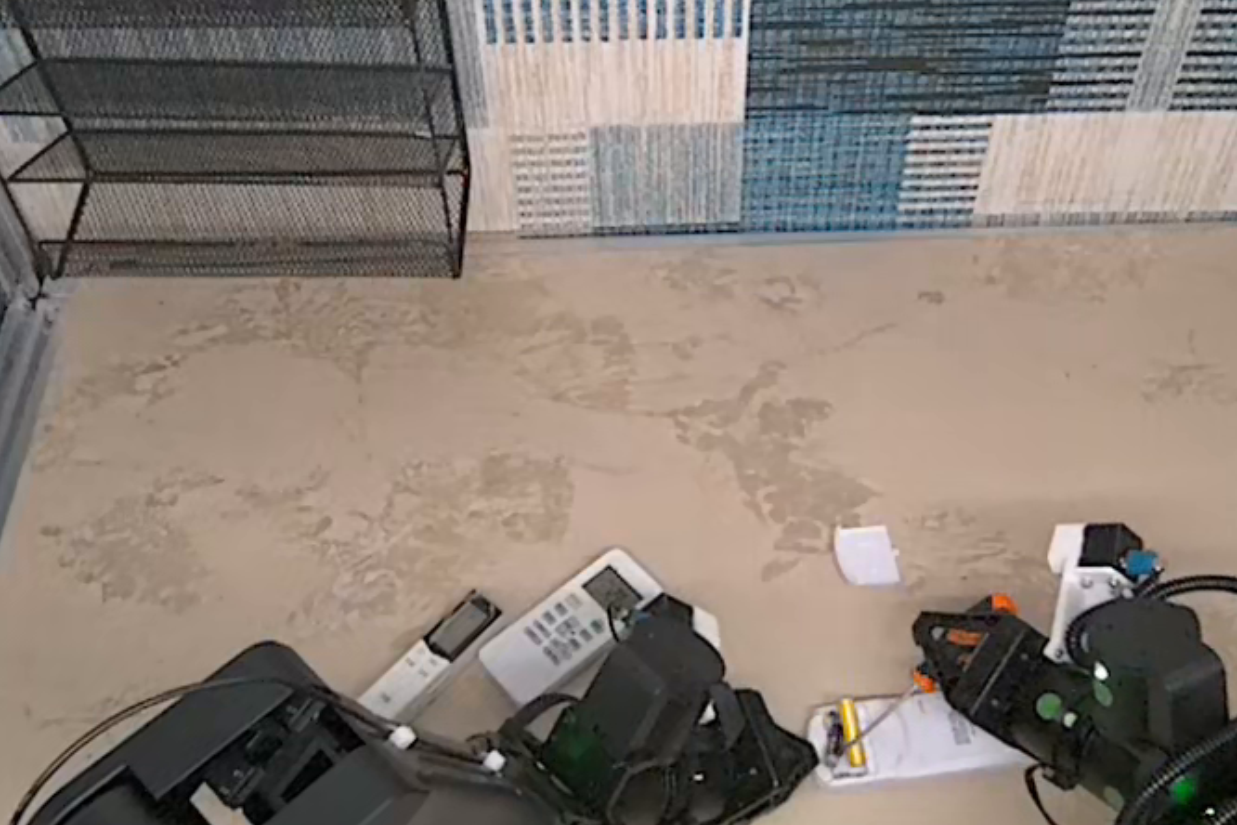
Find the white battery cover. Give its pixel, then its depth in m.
(866, 552), 1.041 m
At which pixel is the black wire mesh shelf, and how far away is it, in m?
(195, 64), 1.125 m
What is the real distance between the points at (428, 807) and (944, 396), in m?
0.708
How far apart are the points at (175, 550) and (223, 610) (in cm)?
6.7
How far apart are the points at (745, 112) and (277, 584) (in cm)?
54.0
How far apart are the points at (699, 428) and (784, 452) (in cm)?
7.1
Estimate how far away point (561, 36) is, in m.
1.126
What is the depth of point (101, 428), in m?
1.117
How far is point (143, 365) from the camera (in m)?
1.153
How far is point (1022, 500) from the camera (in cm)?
107.0
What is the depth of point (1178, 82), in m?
1.175
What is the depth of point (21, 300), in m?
1.261
